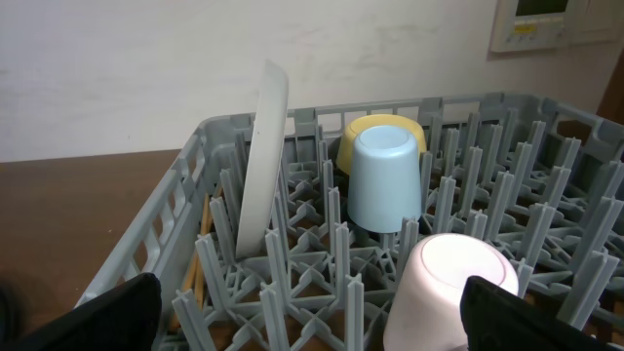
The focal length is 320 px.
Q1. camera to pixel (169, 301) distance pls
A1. about 10.6 inches

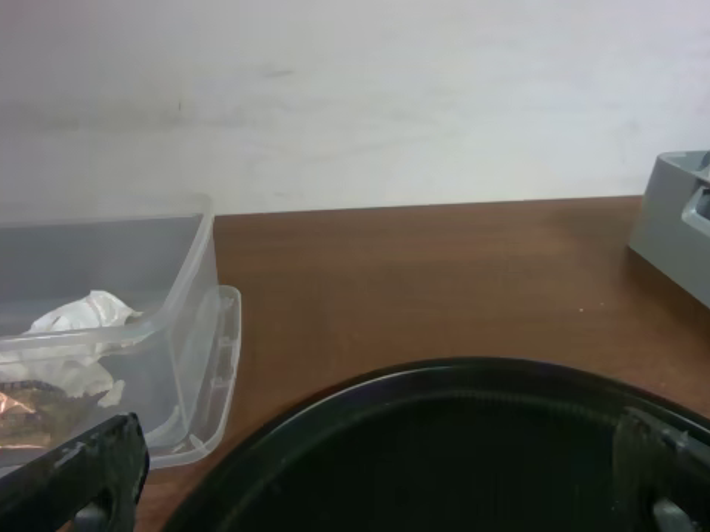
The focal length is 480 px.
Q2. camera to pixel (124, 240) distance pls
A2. about 15.7 inches

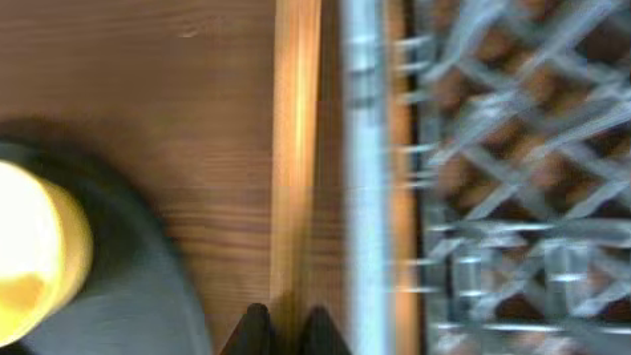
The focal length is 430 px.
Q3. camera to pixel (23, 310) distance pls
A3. about 11.5 inches

